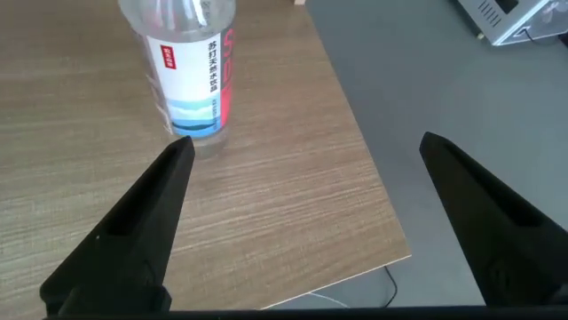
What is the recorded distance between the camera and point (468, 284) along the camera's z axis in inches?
41.50
